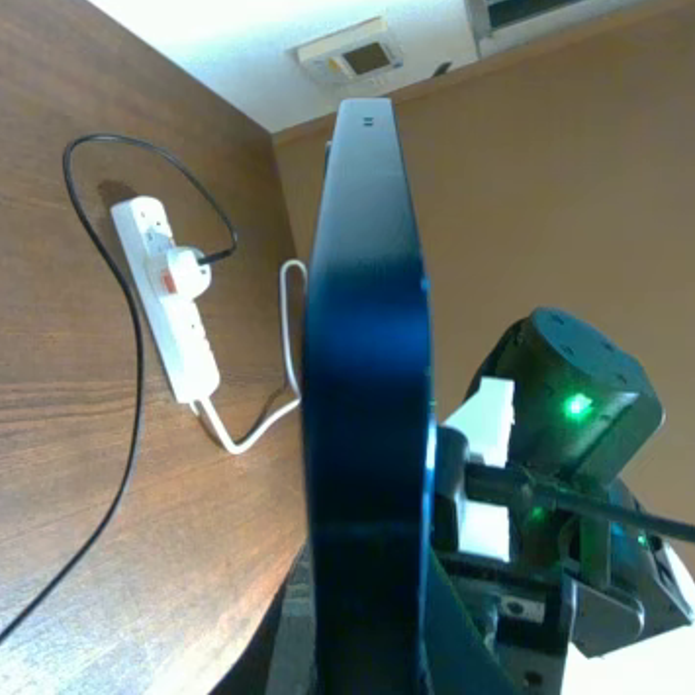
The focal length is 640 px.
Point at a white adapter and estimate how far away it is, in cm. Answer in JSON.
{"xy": [169, 271], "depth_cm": 59.1}
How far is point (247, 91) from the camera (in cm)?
90.3
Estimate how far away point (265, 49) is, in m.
0.803
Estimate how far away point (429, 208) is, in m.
0.989
